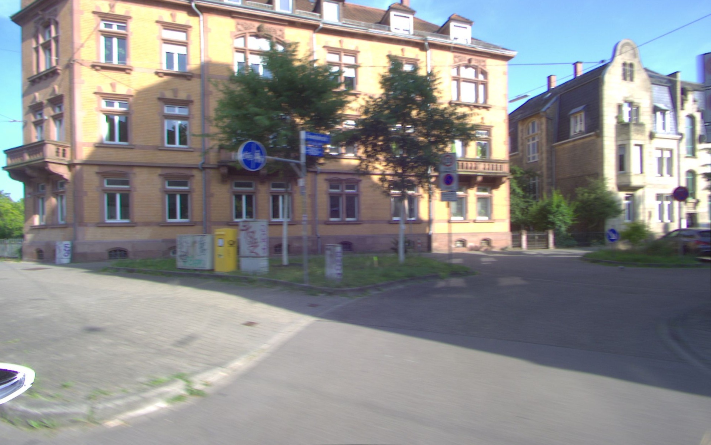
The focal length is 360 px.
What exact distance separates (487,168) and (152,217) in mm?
20224

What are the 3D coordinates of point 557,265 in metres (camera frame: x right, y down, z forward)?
(8.57, 1.47, 15.50)

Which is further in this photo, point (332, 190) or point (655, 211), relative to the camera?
point (655, 211)

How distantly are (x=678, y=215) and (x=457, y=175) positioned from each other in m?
29.6

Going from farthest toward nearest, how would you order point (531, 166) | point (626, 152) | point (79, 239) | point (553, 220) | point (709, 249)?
point (531, 166) > point (626, 152) > point (553, 220) > point (79, 239) > point (709, 249)

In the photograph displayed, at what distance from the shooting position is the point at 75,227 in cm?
1754

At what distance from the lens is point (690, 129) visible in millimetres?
31014

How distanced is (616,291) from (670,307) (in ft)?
5.74

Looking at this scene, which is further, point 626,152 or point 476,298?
point 626,152

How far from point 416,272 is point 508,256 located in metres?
12.7

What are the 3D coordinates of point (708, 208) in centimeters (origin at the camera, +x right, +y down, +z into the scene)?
(3014, -167, 3110)

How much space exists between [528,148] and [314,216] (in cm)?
2438

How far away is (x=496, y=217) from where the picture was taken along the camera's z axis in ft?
80.6

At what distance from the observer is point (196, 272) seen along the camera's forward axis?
414 inches

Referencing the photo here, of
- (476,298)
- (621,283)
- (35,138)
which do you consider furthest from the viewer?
(35,138)

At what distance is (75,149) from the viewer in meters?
17.5

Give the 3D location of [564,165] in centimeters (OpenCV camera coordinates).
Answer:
(1801, -530, 3130)

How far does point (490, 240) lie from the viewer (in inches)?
959

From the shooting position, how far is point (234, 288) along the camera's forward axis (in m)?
8.45

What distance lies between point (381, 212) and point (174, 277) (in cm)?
1370

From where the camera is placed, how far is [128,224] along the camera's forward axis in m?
17.9

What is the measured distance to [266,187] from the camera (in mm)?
19913

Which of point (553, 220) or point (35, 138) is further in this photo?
point (553, 220)
